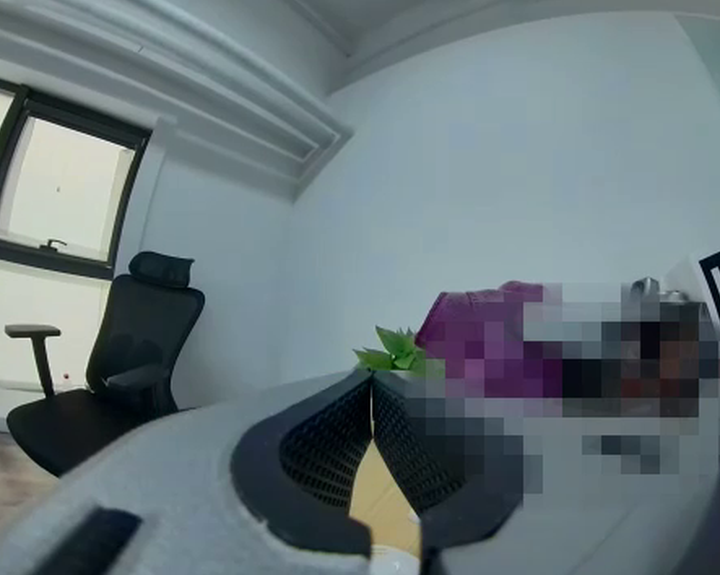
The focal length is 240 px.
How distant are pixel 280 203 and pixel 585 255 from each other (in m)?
1.789

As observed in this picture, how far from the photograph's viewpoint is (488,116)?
0.865 metres

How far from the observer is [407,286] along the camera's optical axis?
1119 millimetres

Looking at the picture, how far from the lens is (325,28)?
1.414 meters

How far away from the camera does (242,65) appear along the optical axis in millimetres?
826

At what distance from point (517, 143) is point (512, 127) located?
0.290ft

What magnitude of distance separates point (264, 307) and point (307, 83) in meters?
1.723

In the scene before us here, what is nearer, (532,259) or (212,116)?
(532,259)

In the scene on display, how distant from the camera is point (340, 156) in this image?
1463 mm

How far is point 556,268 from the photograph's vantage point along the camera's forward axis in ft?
2.390

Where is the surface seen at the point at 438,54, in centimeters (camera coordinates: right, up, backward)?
(45.5, 135.8, -101.3)

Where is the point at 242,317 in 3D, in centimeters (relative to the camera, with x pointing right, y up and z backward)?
(-78.2, -21.5, -158.4)

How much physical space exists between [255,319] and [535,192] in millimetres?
1753

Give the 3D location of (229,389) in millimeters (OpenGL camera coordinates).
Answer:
(-883, -713, -1558)

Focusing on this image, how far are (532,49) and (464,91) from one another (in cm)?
42.4

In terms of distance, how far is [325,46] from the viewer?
59.10 inches

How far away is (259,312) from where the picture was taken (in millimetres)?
1669

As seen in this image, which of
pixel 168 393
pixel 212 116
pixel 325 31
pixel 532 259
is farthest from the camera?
pixel 325 31

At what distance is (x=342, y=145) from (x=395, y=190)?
0.620 meters

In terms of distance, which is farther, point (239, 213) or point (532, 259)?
point (239, 213)

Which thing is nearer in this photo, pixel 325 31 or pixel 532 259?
pixel 532 259

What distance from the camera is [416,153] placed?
43.38 inches

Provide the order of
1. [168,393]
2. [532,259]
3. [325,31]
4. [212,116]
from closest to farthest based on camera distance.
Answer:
[532,259] → [168,393] → [212,116] → [325,31]
